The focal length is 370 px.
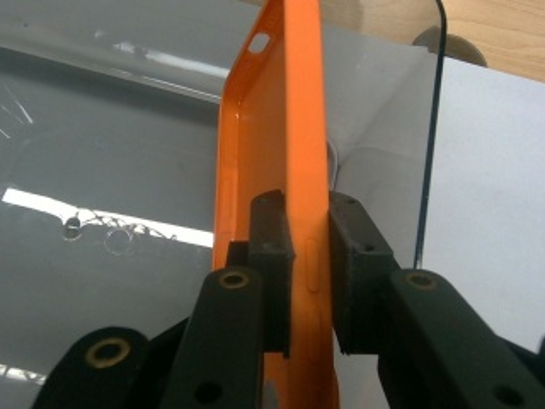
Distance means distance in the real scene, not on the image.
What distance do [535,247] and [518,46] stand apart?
0.154 m

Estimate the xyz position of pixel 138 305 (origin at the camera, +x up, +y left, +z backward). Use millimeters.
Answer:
(-44, 59, -161)

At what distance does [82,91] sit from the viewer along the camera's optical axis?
190 millimetres

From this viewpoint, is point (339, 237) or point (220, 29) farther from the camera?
point (220, 29)

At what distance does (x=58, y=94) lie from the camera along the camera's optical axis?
0.188 m

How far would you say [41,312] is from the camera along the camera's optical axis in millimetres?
156

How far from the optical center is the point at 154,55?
0.659ft

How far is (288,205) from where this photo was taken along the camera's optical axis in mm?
92

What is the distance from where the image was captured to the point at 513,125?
0.697ft

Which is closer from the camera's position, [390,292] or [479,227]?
[390,292]

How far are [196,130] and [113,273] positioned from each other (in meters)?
0.080

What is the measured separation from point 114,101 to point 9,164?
0.190 ft

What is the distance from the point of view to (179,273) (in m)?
0.168

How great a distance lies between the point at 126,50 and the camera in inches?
7.89

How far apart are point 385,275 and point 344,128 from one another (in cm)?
13.8

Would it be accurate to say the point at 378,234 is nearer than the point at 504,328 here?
Yes

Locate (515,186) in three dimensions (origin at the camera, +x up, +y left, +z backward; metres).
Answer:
(0.010, -0.131, -0.201)
